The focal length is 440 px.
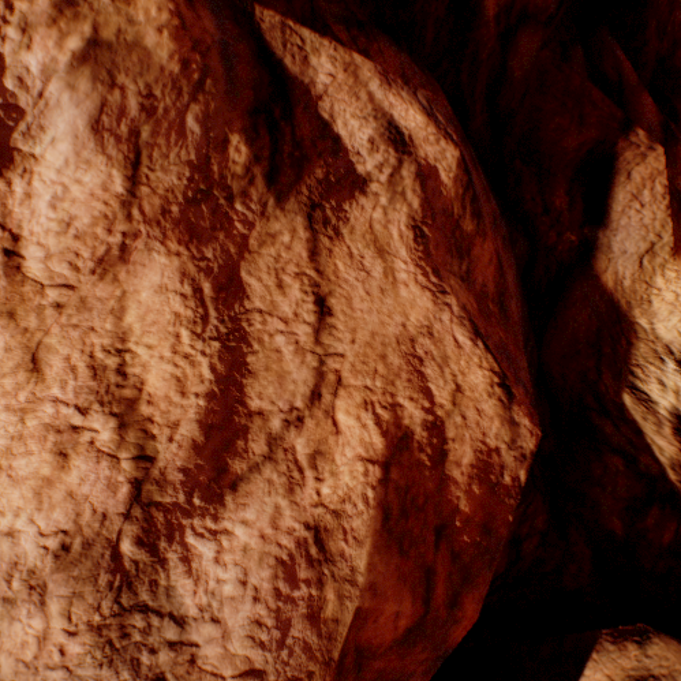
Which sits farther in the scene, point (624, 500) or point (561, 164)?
point (561, 164)

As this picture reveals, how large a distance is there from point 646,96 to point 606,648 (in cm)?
668

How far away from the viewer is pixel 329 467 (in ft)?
6.34

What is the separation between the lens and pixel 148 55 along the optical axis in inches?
84.0

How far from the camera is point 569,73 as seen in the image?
5102mm

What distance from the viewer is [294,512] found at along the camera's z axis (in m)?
1.78

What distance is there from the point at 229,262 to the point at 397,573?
65.4 inches

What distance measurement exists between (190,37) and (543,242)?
3.80m

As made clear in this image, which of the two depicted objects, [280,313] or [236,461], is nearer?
[236,461]

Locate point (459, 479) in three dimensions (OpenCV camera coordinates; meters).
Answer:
(0.63, 0.74, 2.31)

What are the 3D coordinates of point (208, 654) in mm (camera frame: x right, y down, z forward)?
(-465, 1101, 1468)

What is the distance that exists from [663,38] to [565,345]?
7595mm

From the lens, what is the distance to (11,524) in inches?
55.5

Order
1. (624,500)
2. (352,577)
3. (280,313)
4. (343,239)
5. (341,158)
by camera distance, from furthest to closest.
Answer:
(624,500) > (341,158) > (343,239) > (280,313) > (352,577)

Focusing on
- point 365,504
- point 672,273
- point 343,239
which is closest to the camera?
point 365,504

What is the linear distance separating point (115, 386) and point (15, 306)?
532 mm

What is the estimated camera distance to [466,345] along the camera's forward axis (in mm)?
2624

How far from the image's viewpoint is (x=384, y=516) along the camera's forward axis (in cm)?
196

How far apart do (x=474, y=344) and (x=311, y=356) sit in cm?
107

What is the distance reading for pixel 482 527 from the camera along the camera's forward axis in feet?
7.56

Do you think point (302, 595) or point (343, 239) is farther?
point (343, 239)

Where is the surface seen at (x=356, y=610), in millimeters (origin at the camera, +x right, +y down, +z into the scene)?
(64, 1097, 1721)

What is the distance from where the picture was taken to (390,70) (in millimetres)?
3361
